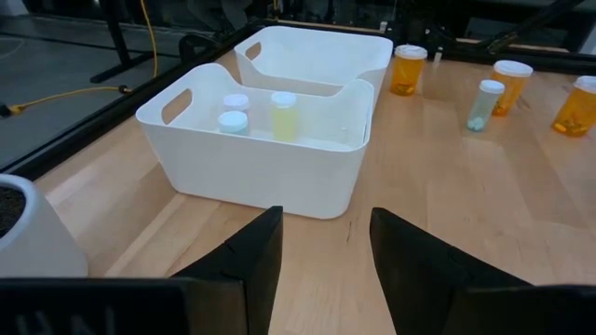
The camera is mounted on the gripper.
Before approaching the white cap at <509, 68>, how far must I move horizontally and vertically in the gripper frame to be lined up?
Right by 26.8 cm / up by 4.7 cm.
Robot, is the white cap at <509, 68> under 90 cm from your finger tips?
yep
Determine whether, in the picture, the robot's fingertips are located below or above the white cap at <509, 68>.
Below.
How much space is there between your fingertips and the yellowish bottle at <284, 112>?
About 22.2 cm.
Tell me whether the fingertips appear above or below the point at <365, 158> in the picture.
Below.
